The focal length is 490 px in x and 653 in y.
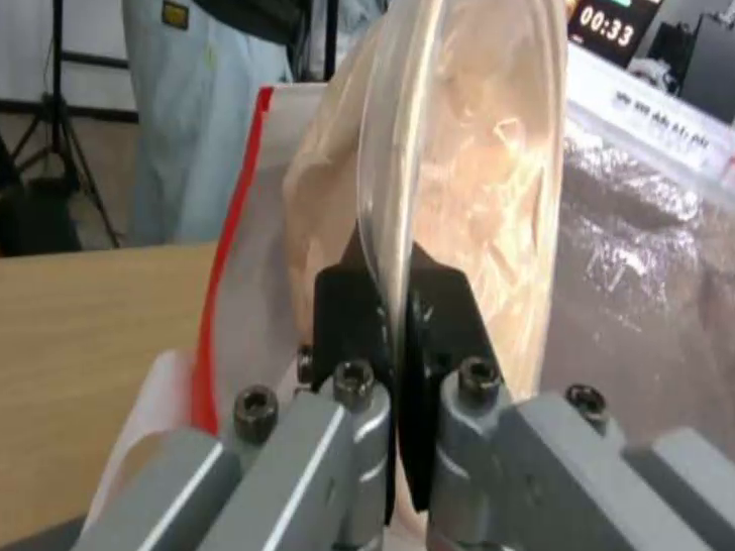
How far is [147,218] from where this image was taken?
1.033m

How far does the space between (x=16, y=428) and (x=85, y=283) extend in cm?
16.1

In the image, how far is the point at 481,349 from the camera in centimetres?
10.8

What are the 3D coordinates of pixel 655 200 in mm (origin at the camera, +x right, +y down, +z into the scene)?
(171, -34, 300)

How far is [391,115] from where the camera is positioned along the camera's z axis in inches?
4.72

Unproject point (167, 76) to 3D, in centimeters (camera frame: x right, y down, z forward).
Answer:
(-35.3, -26.4, 83.6)

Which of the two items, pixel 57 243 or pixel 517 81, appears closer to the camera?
pixel 517 81

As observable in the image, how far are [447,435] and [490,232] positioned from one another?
0.109 m

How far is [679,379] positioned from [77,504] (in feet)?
1.338

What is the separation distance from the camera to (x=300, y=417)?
85mm

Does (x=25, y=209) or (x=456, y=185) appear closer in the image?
(x=456, y=185)

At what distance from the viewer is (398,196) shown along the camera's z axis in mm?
119

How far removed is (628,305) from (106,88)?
8.587ft

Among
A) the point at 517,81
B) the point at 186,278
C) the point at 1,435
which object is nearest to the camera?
the point at 517,81

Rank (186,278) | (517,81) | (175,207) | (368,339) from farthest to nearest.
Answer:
(175,207), (186,278), (517,81), (368,339)

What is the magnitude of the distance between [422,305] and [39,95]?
2.797 metres

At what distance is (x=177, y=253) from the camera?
1.976 feet

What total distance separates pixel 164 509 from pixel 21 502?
356 mm

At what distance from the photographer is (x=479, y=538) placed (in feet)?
0.327

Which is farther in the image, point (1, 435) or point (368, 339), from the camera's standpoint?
point (1, 435)

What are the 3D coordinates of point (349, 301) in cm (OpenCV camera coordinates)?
(-0.4, 0.4, 11.6)

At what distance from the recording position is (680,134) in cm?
30.0

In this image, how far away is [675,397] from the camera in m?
0.293
